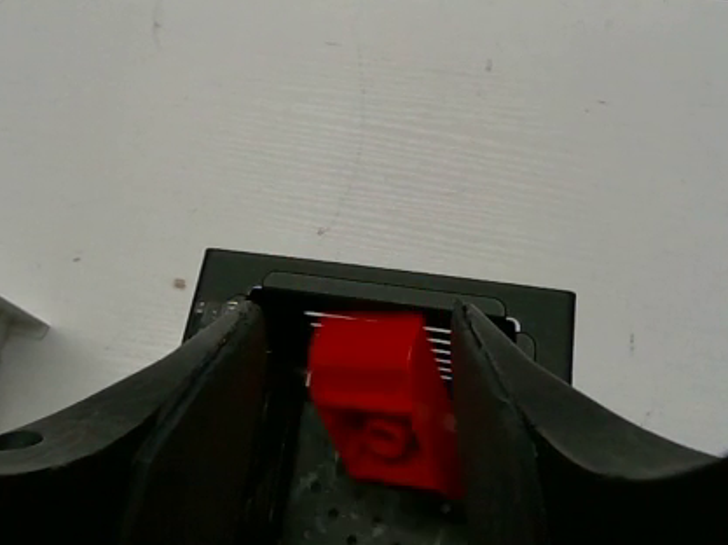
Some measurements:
(1) Checking: how far is the point at 259,35 from my camera right now?
Solution: 0.385 m
(2) How far back from the lens is the black box at 526,311?
Solution: 0.185 m
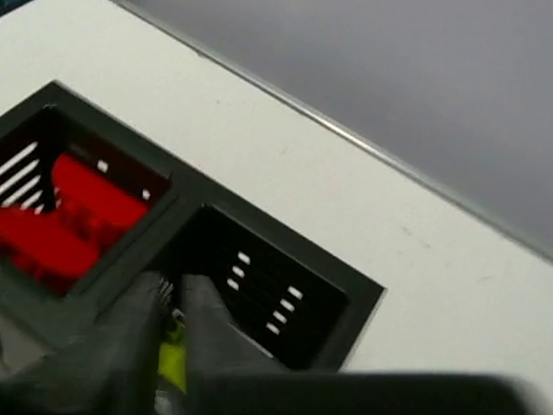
(3) Checking: how far is the black box at 262,291 from my camera right now?
Solution: 0.270 m
(4) How far back from the lens is the point at 26,246?
Solution: 0.243 m
